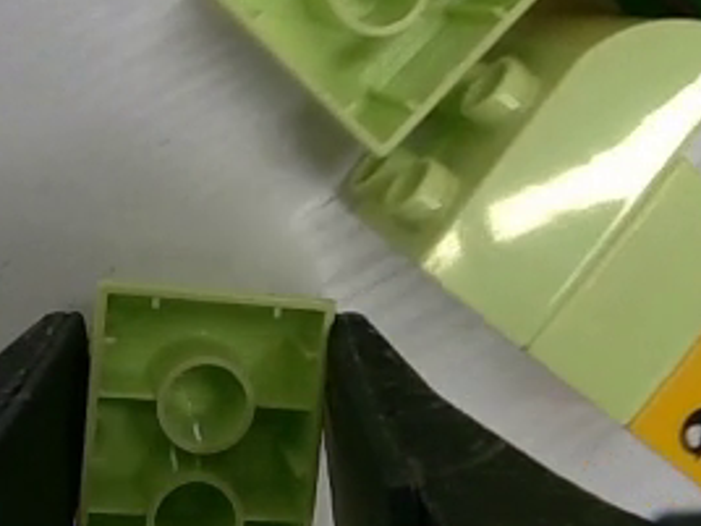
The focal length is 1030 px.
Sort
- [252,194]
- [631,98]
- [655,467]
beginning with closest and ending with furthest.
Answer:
[631,98]
[252,194]
[655,467]

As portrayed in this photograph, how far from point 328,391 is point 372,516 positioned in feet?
0.178

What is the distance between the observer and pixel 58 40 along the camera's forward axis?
137 mm

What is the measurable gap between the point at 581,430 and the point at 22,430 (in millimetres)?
102

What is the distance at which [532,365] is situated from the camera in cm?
16.9

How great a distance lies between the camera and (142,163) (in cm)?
14.5

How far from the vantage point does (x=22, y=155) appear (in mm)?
140

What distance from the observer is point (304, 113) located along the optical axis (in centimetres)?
14.9

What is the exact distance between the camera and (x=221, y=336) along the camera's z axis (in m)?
0.134

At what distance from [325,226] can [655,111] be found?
0.050 m

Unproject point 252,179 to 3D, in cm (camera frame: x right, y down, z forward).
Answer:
(-1.5, -1.2, 15.0)

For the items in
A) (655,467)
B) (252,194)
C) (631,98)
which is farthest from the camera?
(655,467)

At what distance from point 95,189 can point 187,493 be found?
0.146ft

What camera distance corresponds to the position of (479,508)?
0.080 meters

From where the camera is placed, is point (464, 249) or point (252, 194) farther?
point (252, 194)

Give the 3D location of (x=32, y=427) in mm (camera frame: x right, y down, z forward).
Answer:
(-33, 17, 106)

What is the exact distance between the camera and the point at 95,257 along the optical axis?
5.77 inches

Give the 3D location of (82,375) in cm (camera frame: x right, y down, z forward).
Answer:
(-3.6, 1.5, 13.5)

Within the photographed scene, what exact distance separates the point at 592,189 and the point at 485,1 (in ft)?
0.090

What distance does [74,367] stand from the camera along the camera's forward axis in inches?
5.09

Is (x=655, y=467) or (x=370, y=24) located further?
(x=655, y=467)

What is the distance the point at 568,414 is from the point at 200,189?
7.2 cm
